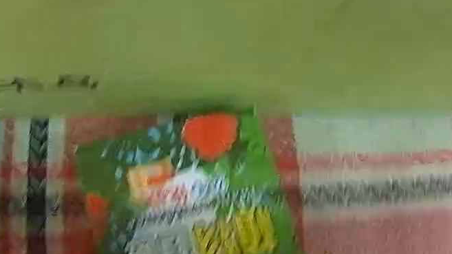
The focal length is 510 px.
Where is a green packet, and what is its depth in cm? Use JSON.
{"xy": [197, 222], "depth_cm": 14.9}
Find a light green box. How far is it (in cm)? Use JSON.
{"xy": [146, 36], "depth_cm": 12.0}
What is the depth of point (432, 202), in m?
0.191
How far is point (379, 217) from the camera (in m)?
0.184
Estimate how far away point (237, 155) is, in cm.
15.8
